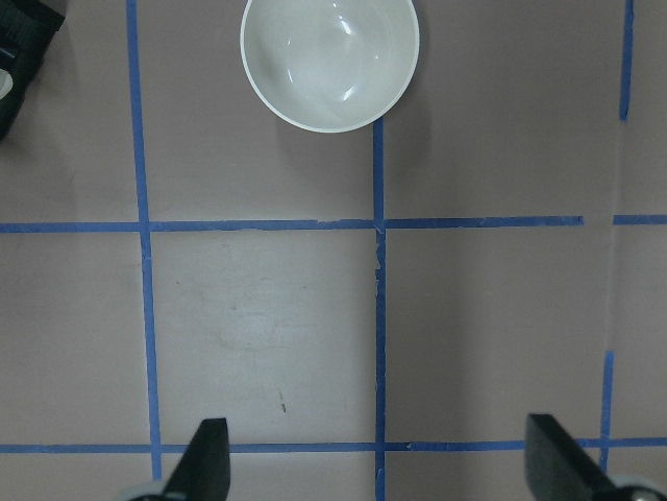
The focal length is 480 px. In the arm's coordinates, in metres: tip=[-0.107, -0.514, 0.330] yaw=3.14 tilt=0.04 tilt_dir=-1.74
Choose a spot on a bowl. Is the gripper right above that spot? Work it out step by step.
Bowl: at (329, 63)
Going straight down, the gripper lands at: (348, 284)
Offset right in the picture ~ -0.014 m
Offset up in the picture ~ 0.220 m
Picture right, in the arm's axes = (cos(yaw), sin(yaw)) = (cos(3.14), sin(3.14)) = (-1.000, 0.002)
Picture up, in the arm's axes = (-sin(yaw), cos(yaw)) = (-0.002, -1.000)
Move = offset right * picture right + offset up * picture up = -0.014 * (-1.000, 0.002) + 0.220 * (-0.002, -1.000) = (0.014, -0.220) m
New position = tip + move = (-0.107, -0.514) + (0.014, -0.220) = (-0.093, -0.734) m
Length of the move = sqrt(0.014**2 + (-0.220)**2) = 0.220 m
Lined up (within 0.02 m)? 0.220 >= 0.02, so no
